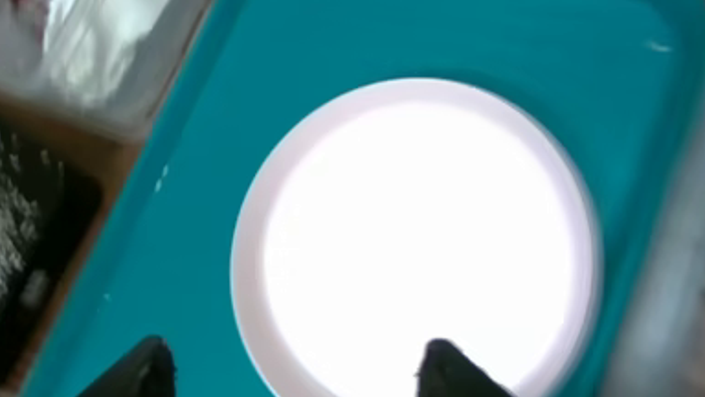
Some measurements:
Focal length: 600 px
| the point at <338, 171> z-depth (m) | 0.342 |
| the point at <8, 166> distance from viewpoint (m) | 0.473 |
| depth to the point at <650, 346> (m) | 0.182 |
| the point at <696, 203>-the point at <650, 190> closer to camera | point at <696, 203> |
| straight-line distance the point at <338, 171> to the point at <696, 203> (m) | 0.191 |
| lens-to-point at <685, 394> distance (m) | 0.261 |
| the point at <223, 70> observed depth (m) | 0.410 |
